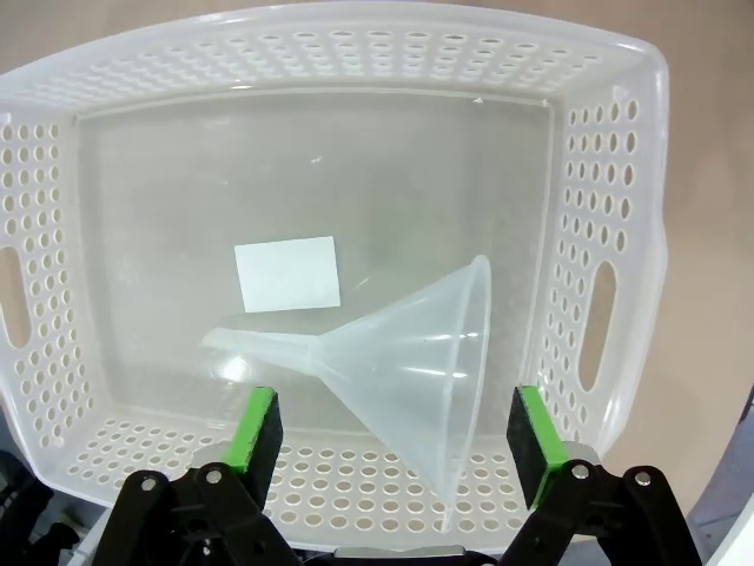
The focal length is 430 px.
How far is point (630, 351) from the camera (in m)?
0.140
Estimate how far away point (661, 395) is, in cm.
22.7
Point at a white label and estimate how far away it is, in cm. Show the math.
Position in the image: (285, 275)
Opposite edges: (284, 241), (290, 309)
Apparent span = sqrt((290 - 284)^2 + (309 - 241)^2) = 68 px
Real span ≈ 3.5 cm
Distance = focal length * real span / apparent span = 430 * 3.5 / 68 = 22.1 cm
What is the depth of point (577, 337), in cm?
17.0
